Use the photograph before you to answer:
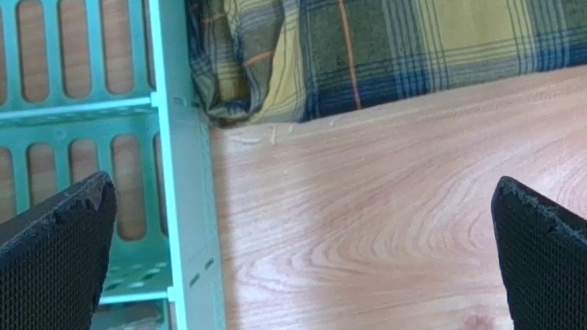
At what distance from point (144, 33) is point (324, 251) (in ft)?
0.509

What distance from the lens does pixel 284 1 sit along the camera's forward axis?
30.6cm

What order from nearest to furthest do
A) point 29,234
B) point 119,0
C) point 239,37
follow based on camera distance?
point 29,234 < point 239,37 < point 119,0

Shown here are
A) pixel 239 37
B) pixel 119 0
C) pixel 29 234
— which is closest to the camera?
pixel 29 234

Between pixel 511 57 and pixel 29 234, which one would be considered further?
pixel 511 57

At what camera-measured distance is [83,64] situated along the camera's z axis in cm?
35.8

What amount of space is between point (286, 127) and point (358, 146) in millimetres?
41

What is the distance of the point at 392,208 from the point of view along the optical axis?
356mm

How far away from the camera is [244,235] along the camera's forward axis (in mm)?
360

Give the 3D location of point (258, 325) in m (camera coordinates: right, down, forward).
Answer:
(-0.019, 0.086, 0.362)

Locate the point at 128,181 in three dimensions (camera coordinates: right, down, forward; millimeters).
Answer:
(-90, 8, 360)

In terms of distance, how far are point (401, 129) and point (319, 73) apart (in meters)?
0.054

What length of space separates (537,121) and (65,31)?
26.5 centimetres

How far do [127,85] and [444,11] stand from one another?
17.6 centimetres

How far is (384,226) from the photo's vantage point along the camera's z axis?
1.170ft

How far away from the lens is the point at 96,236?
13.7cm

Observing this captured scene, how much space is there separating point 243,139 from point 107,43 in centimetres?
9.2

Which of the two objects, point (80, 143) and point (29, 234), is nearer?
point (29, 234)

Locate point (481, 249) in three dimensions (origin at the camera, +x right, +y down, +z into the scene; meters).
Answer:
(0.102, 0.045, 0.355)

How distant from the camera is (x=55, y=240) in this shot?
11.4cm

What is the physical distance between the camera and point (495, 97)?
13.81 inches

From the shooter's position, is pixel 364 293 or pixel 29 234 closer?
pixel 29 234

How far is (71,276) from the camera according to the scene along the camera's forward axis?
0.402 ft
